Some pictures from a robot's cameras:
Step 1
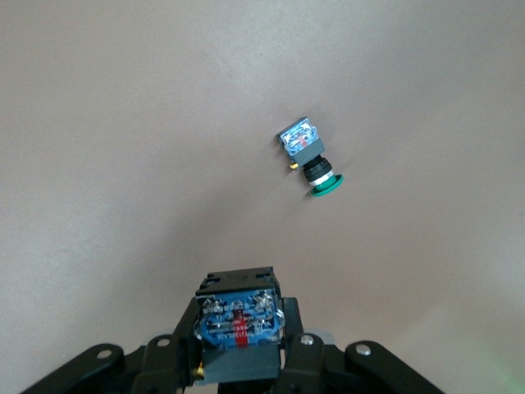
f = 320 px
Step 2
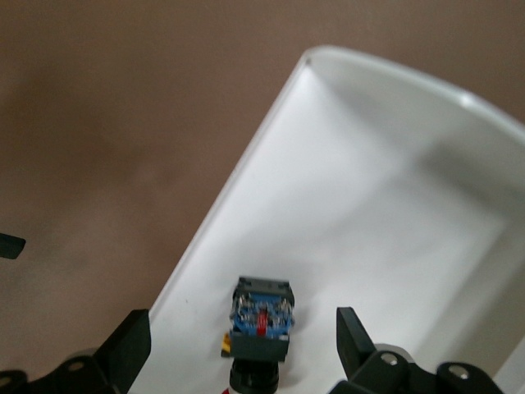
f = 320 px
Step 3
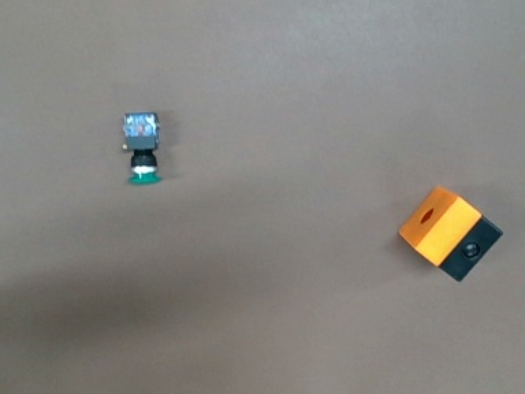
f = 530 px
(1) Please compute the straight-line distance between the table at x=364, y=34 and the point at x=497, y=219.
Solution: Roughly 26.9 cm in a straight line.
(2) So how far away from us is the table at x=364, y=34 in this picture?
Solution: About 59.7 cm from the camera.
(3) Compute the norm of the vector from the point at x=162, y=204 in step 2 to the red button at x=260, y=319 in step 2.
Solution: I get 18.4 cm.
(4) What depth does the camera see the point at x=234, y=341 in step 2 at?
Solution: Depth: 22.6 cm.
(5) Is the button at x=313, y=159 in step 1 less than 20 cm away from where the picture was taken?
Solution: no
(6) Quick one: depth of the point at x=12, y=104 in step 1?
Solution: Close to 30.8 cm.
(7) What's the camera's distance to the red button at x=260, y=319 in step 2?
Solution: It's 22.8 cm away.
